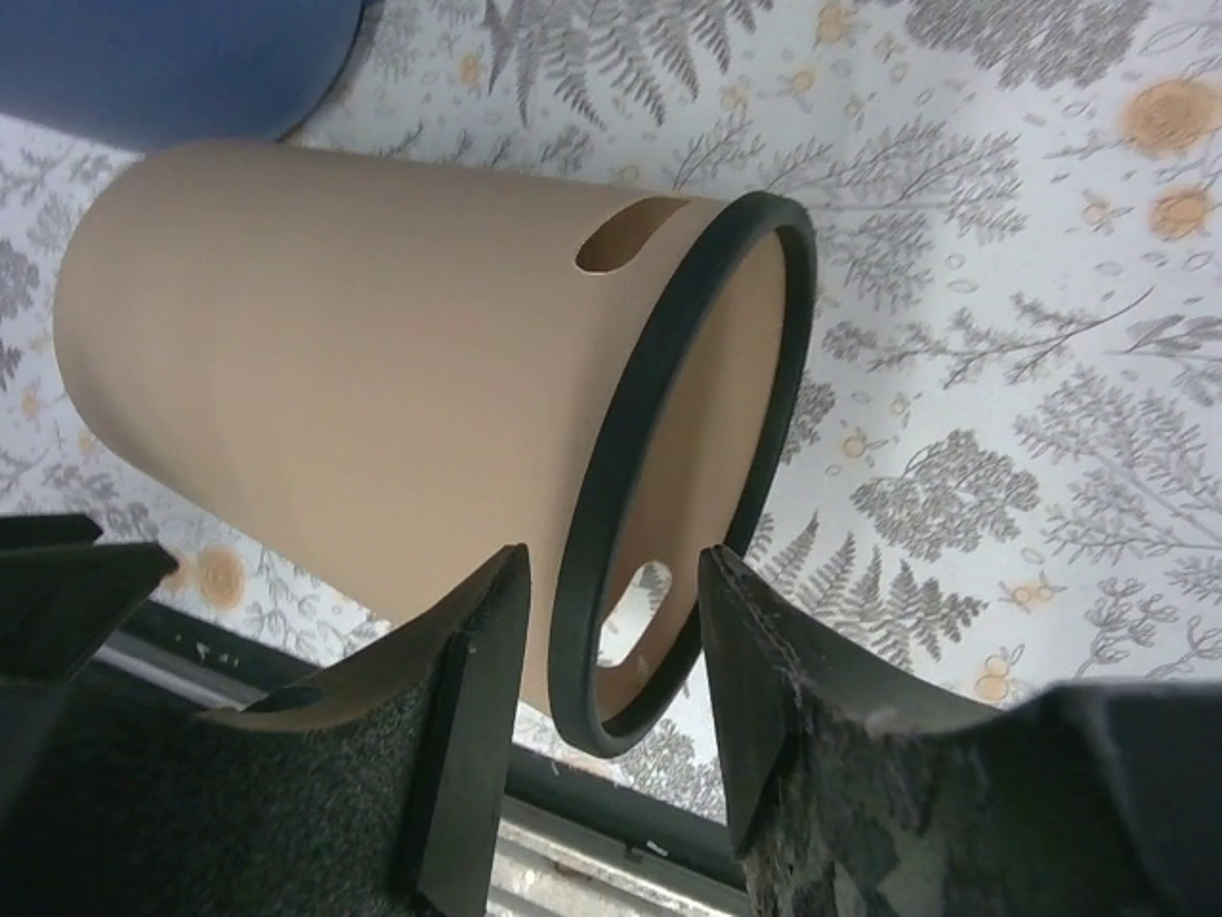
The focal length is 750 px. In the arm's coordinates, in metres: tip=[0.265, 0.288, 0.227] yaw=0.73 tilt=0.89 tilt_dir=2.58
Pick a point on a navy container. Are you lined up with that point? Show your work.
Navy container: pixel (138, 75)
Where the gripper would land if lowered straight down: (755, 497)
Error right in the image: about -0.249 m
Error up in the image: about 0.180 m
Image right, in the arm's axes = (cos(yaw), sin(yaw)) = (cos(0.73), sin(0.73)) = (0.745, 0.667)
Image up, in the arm's axes = (-sin(yaw), cos(yaw)) = (-0.667, 0.745)
Move = error right * image right + error up * image up = -0.249 * (0.745, 0.667) + 0.180 * (-0.667, 0.745) = (-0.306, -0.032) m
Target = tip + move = (0.265, 0.288) + (-0.306, -0.032) = (-0.041, 0.256) m
Length of the move = sqrt((-0.306)^2 + (-0.032)^2) = 0.308 m
Lined up (within 0.02 m)? 0.308 >= 0.02, so no
